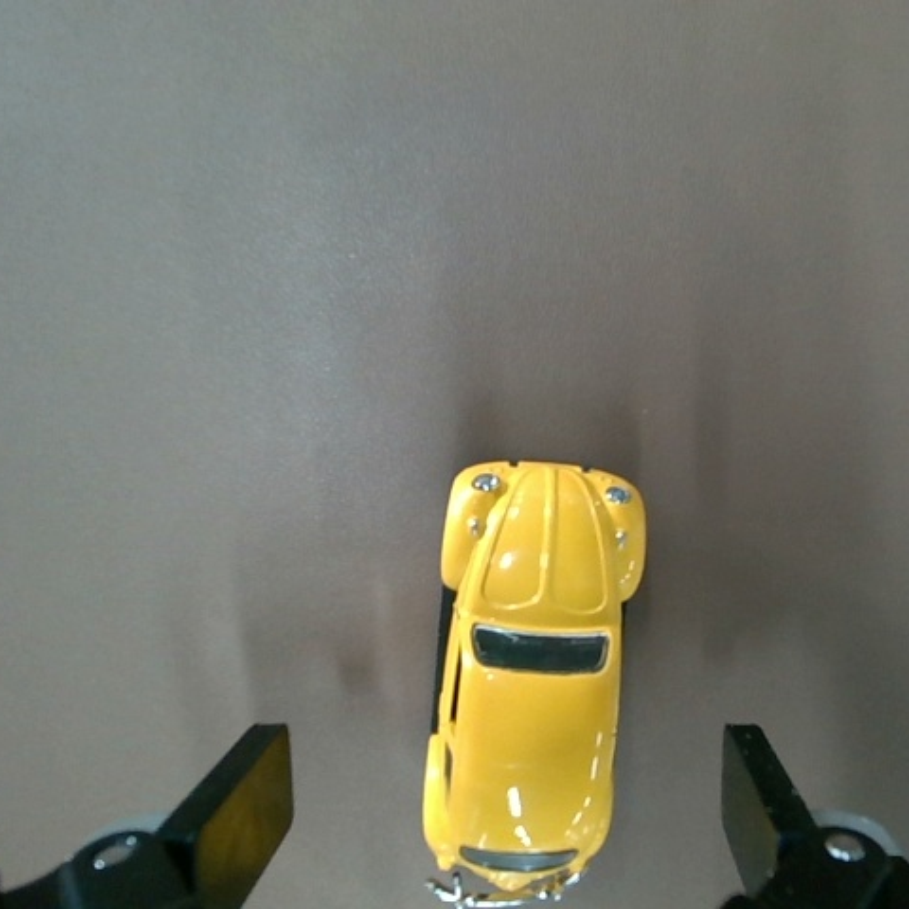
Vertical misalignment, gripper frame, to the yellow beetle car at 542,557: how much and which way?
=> 44 mm up
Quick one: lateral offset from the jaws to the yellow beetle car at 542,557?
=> 8 mm to the right
